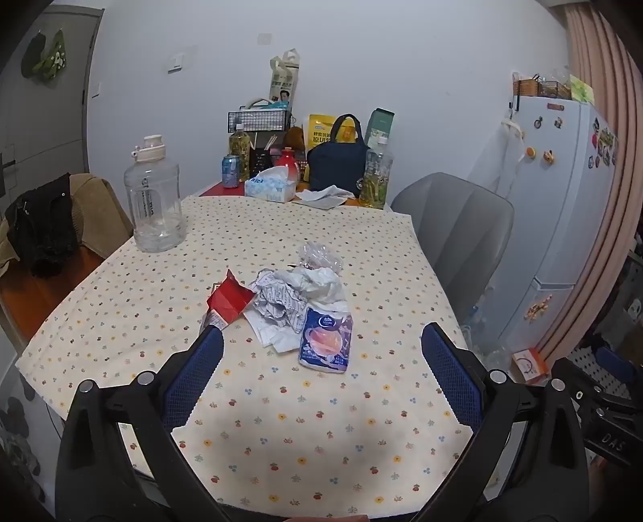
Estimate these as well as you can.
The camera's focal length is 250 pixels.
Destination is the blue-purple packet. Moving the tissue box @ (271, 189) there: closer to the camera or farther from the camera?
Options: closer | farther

closer

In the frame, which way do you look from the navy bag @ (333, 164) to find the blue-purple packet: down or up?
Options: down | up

down

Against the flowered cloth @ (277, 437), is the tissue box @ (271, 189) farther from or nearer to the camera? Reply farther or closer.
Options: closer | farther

farther

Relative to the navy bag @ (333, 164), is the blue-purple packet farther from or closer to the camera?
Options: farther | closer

closer

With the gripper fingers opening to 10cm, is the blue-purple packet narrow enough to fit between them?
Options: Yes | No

Yes

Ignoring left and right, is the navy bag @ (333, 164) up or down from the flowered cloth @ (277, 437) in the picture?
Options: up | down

up

